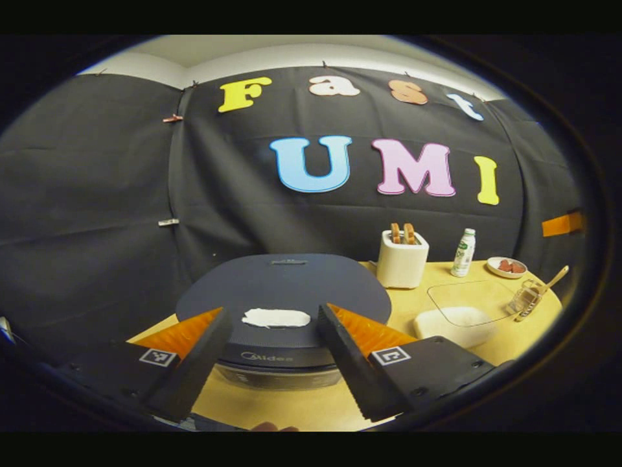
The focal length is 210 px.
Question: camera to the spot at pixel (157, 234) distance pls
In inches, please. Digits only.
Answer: 30.1

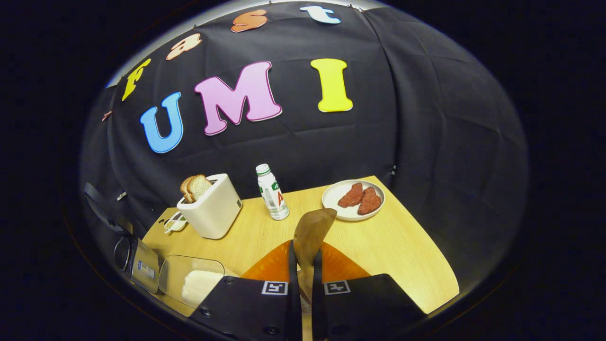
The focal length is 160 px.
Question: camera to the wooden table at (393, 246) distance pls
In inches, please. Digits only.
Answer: 10.9

